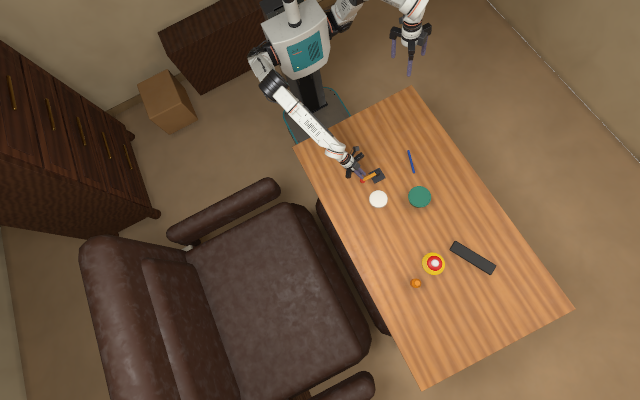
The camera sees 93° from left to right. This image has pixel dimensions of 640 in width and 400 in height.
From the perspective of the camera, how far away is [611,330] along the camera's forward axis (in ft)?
6.747

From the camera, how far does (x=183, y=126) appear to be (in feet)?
9.559

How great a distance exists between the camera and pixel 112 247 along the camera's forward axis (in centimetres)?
134.0

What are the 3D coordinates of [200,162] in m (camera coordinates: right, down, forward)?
(-1.102, -0.346, 2.810)

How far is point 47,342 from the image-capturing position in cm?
253.1

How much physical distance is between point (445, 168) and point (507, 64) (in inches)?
69.10

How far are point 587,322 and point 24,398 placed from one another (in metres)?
4.245

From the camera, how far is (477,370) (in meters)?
2.092

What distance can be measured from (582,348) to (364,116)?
2131mm

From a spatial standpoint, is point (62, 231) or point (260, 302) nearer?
point (260, 302)

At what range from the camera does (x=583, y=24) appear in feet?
7.286

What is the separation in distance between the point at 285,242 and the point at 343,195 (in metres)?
0.464

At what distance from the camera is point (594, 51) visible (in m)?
2.240

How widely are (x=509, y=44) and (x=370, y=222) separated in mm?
2367

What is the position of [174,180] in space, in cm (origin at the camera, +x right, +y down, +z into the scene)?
(-133.3, -17.9, 279.4)

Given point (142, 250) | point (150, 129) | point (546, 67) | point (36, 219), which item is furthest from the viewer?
point (150, 129)

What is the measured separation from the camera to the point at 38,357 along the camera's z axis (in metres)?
2.507

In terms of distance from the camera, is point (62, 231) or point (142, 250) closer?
point (142, 250)

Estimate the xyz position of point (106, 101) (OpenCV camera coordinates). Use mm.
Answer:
(-2040, -941, 2914)

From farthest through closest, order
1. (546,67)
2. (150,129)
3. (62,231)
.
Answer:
(150,129) > (546,67) > (62,231)

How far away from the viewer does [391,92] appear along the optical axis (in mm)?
2756

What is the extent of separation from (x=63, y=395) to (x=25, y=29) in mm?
2748

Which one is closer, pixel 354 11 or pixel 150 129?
pixel 354 11
